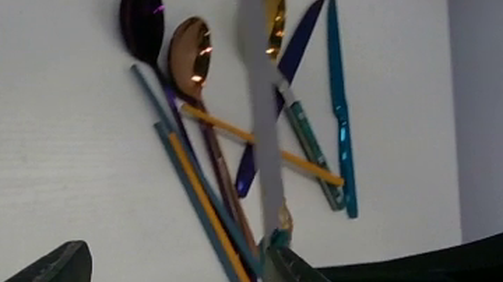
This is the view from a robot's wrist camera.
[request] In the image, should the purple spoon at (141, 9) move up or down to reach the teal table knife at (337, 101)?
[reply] Down.
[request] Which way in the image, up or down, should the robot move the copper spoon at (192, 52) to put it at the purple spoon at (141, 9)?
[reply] Up.
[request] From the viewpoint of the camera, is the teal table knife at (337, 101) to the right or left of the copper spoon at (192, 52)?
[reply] Right.
